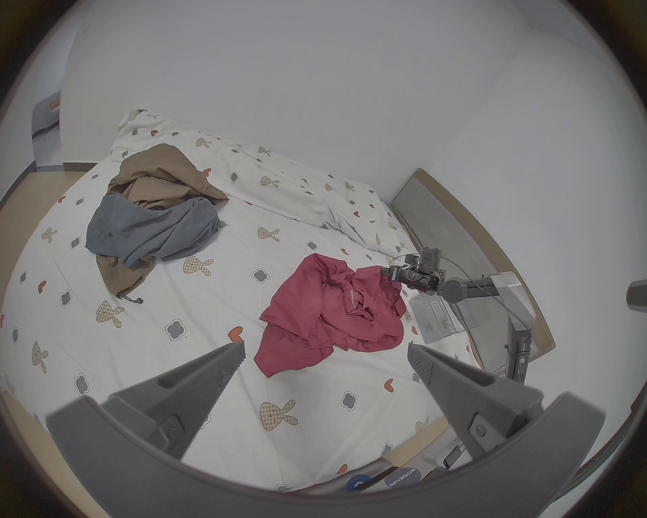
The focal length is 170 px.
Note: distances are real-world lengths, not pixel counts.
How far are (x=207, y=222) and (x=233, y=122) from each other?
79.3 cm

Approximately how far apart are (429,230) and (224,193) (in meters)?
1.246

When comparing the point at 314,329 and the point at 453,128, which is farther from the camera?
the point at 453,128

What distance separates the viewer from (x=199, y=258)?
1.390 ft

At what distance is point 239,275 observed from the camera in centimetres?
45.3

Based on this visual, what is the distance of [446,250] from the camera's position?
3.220 ft

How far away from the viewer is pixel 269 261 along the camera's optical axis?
0.531 metres

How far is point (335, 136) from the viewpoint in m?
0.964

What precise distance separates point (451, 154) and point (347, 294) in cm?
148.5

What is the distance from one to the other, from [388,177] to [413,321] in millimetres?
1122

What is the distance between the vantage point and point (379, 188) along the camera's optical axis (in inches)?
52.86

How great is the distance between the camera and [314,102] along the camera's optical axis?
786 mm

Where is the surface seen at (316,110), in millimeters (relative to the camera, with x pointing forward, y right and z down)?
(823, -36, -868)

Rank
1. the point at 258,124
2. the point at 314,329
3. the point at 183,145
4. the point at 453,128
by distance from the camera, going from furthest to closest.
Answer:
the point at 453,128 > the point at 258,124 > the point at 183,145 > the point at 314,329

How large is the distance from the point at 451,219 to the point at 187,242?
134.4cm

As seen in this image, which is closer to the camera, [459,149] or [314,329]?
[314,329]

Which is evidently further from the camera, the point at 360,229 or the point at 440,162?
the point at 440,162

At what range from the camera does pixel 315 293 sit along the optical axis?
480mm

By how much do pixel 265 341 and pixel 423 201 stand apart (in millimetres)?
1368

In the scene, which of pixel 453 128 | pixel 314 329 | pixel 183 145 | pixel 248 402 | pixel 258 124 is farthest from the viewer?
pixel 453 128

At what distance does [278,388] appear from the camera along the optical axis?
1.056 ft

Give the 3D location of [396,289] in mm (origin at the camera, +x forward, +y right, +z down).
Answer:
(622, 273, 111)

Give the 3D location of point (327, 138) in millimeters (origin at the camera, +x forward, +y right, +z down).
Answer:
(966, 28, -763)
